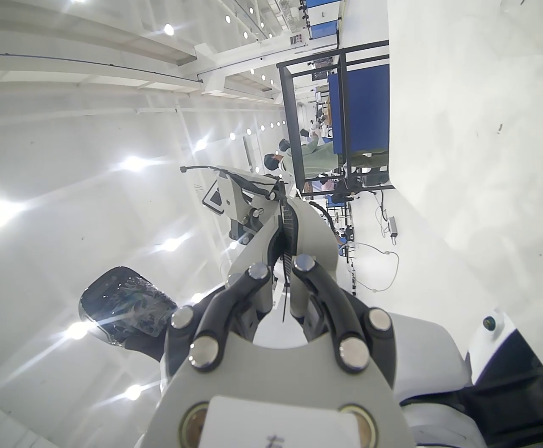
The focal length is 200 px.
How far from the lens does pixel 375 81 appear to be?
141.4 cm

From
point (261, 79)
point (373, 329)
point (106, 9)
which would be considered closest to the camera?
point (373, 329)

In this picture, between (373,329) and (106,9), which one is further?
(106,9)

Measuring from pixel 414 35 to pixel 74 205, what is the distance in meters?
4.116

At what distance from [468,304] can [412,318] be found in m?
1.174

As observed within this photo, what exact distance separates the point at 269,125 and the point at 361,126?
6155 millimetres

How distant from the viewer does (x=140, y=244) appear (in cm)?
357.4

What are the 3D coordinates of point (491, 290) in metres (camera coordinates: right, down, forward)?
(0.281, 0.103, 0.257)

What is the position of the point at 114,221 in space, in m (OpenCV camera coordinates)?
(-2.767, 0.132, 3.239)

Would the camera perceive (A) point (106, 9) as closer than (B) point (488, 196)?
No

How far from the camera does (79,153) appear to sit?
111.31 inches

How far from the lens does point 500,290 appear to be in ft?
0.782

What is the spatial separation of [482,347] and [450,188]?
0.678 m

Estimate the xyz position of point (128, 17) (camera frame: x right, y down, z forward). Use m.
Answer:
(-2.453, -3.149, 2.921)

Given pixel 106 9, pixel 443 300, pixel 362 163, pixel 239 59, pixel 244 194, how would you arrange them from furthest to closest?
pixel 239 59
pixel 106 9
pixel 362 163
pixel 443 300
pixel 244 194

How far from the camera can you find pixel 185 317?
0.072 meters

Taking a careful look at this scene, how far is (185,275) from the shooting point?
14.120ft

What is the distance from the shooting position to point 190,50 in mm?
4067

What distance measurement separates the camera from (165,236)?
397.1 centimetres

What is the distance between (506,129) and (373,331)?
0.297 m

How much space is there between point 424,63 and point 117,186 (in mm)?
4177

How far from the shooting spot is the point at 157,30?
3.406m

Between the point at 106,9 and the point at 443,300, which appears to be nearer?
the point at 443,300
